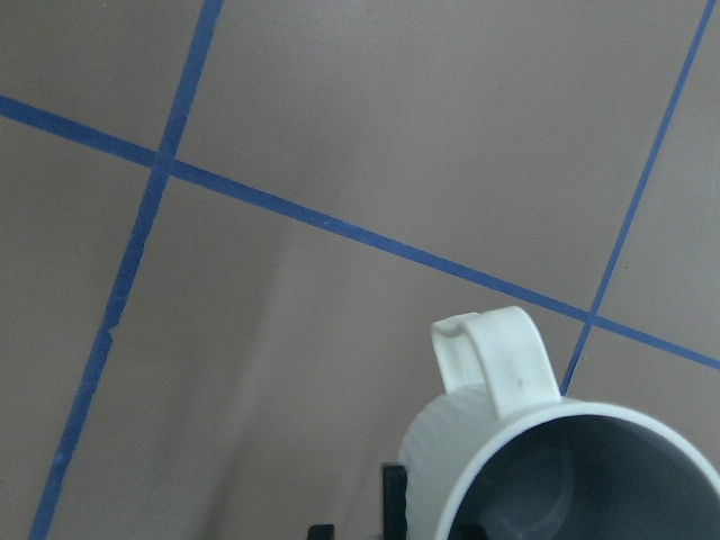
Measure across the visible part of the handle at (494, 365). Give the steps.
Physical size ≈ 2.9 cm
Edges: (480, 314), (508, 413)
Size in pixels = sqrt((508 - 480)^2 + (413 - 314)^2) = 103 px
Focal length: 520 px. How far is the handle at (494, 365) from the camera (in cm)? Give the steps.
Distance from the camera = focal length * physical size / size in pixels = 520 * 2.9 / 103 = 14.6 cm
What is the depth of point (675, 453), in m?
0.18
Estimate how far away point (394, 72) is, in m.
0.35
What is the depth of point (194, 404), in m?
0.34
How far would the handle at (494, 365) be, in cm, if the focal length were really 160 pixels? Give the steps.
Distance from the camera = focal length * physical size / size in pixels = 160 * 2.9 / 103 = 4.5 cm
